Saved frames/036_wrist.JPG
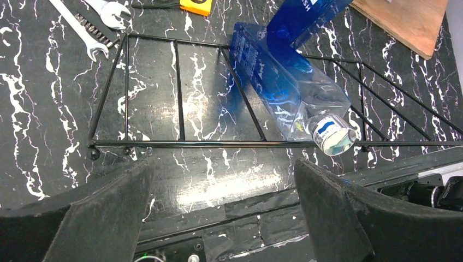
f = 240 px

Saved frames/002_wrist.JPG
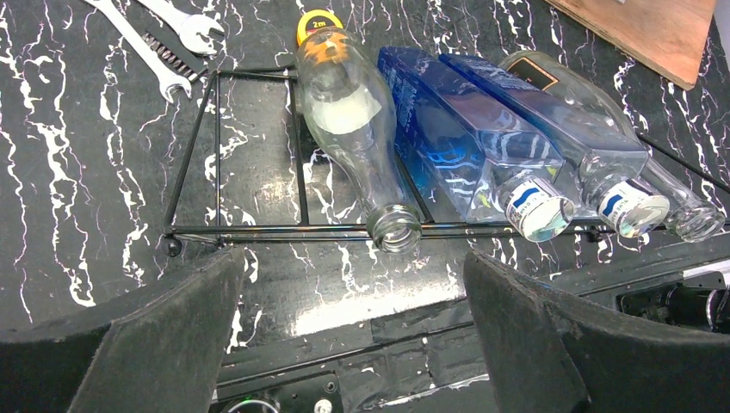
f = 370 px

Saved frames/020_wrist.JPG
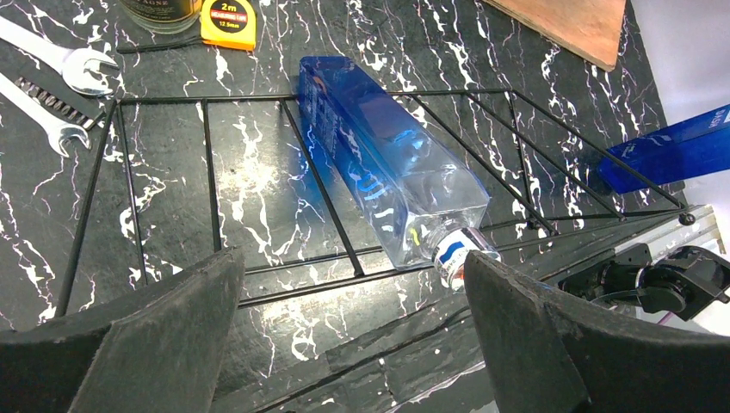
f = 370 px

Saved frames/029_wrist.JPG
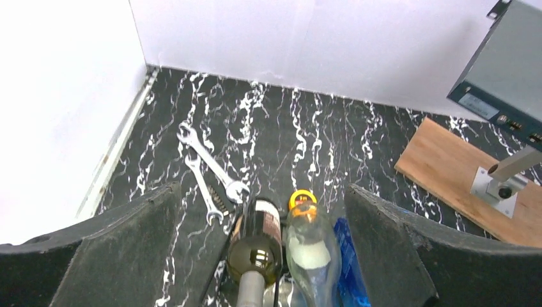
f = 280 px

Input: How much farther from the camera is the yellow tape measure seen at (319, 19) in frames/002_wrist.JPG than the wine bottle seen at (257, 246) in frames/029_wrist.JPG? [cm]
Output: 9.2 centimetres
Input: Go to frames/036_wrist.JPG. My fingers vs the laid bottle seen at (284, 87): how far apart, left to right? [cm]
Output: 6.5 centimetres right
